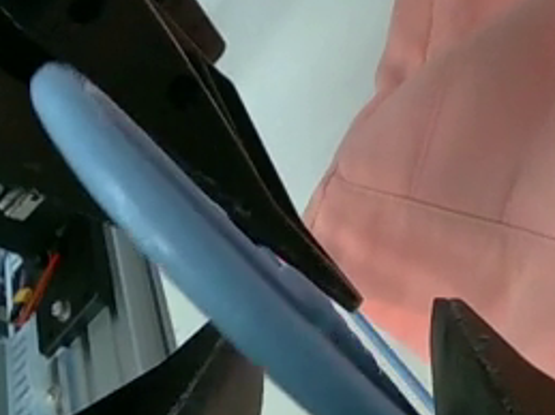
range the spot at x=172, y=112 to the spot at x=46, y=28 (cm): 3.6
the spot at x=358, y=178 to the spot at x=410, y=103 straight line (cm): 3.7
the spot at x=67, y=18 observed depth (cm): 16.7
